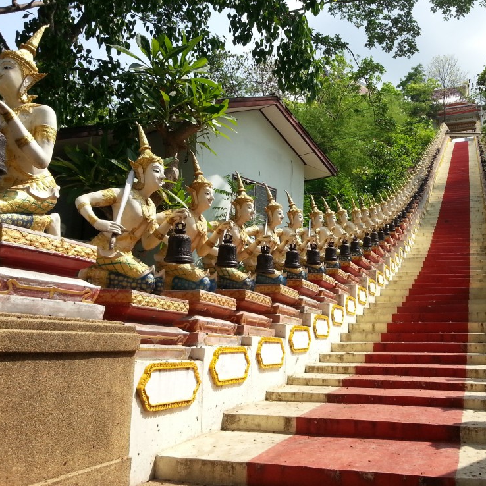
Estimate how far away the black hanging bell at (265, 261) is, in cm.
636.3
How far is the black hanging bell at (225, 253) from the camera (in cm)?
528.1
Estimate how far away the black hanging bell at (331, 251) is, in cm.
893.0
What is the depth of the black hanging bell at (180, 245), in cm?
426.6
